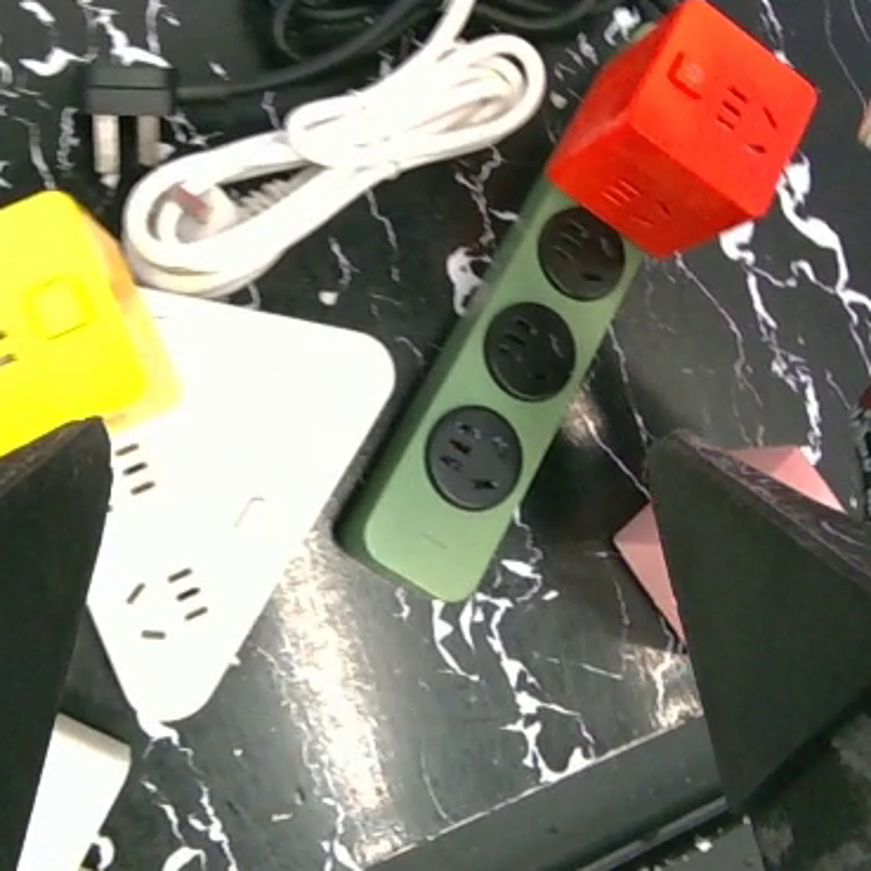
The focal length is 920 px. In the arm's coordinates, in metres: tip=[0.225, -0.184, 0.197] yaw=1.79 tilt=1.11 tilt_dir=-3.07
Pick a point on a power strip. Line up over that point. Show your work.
Power strip: pixel (230, 477)
Going straight down, the gripper lands at: (247, 481)
Gap right in the image ≈ -0.005 m
Gap up in the image ≈ 0.001 m
Image right, in the arm's axes = (cos(yaw), sin(yaw)) = (cos(1.79), sin(1.79)) = (-0.217, 0.976)
Image up, in the arm's axes = (-sin(yaw), cos(yaw)) = (-0.976, -0.217)
Move = gap right * image right + gap up * image up = -0.005 * (-0.217, 0.976) + 0.001 * (-0.976, -0.217) = (0.000, -0.005) m
Goal = tip + move = (0.225, -0.184) + (0.000, -0.005) = (0.225, -0.189) m
Length of the move = sqrt(0.000^2 + (-0.005)^2) = 0.005 m
Lined up to begin with (within 0.02 m)? 0.005 < 0.02, so yes
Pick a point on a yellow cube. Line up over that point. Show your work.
Yellow cube: pixel (8, 326)
Going straight down, the gripper lands at: (247, 481)
Gap right in the image ≈ -0.069 m
Gap up in the image ≈ 0.033 m
Image right, in the arm's axes = (cos(yaw), sin(yaw)) = (cos(1.79), sin(1.79)) = (-0.217, 0.976)
Image up, in the arm's axes = (-sin(yaw), cos(yaw)) = (-0.976, -0.217)
Move = gap right * image right + gap up * image up = -0.069 * (-0.217, 0.976) + 0.033 * (-0.976, -0.217) = (-0.017, -0.075) m
Goal = tip + move = (0.225, -0.184) + (-0.017, -0.075) = (0.208, -0.259) m
Length of the move = sqrt((-0.017)^2 + (-0.075)^2) = 0.077 m
Lined up to begin with (within 0.02 m)? 0.077 >= 0.02, so no
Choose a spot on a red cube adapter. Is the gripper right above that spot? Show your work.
Red cube adapter: pixel (680, 142)
Going straight down, the gripper lands at: (247, 481)
Gap right in the image ≈ 0.128 m
Gap up in the image ≈ 0.110 m
Image right, in the arm's axes = (cos(yaw), sin(yaw)) = (cos(1.79), sin(1.79)) = (-0.217, 0.976)
Image up, in the arm's axes = (-sin(yaw), cos(yaw)) = (-0.976, -0.217)
Move = gap right * image right + gap up * image up = 0.128 * (-0.217, 0.976) + 0.110 * (-0.976, -0.217) = (-0.135, 0.101) m
Goal = tip + move = (0.225, -0.184) + (-0.135, 0.101) = (0.090, -0.083) m
Length of the move = sqrt((-0.135)^2 + 0.101^2) = 0.169 m
Lined up (within 0.02 m)? 0.169 >= 0.02, so no
